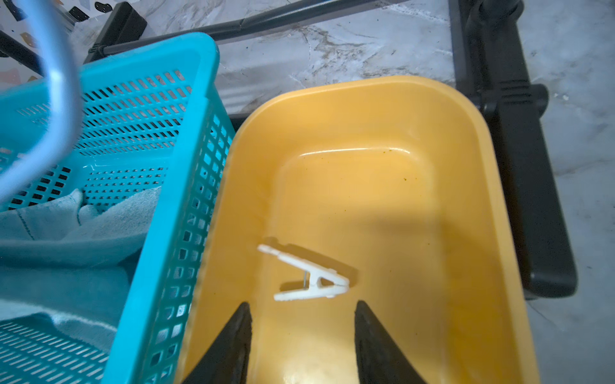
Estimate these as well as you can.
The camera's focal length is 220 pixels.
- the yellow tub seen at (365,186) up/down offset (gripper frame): up 0.9cm
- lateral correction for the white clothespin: right 1.1cm
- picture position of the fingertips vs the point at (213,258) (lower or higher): lower
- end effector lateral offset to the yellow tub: right 5.2cm
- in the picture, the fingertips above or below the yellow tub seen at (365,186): below
